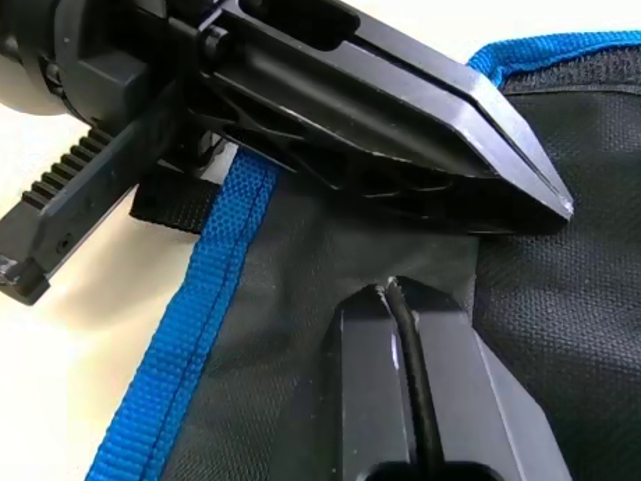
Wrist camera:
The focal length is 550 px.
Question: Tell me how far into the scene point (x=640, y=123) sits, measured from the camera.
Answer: 4.5 inches

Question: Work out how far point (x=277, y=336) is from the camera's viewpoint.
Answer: 4.1 inches

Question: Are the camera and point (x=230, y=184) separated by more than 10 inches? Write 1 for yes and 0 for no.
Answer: 0

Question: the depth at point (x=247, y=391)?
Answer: 3.8 inches

